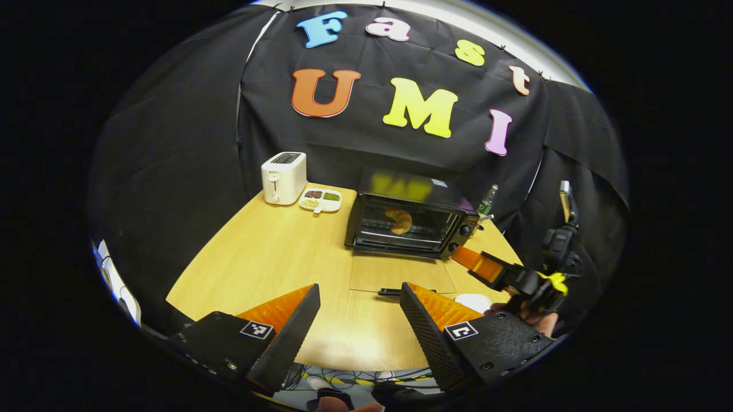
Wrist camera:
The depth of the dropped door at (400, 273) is 43 cm.
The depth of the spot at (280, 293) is 32 cm.
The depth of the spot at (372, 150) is 80 cm.
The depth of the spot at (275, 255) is 41 cm.
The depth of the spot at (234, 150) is 67 cm.
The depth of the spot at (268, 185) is 54 cm.
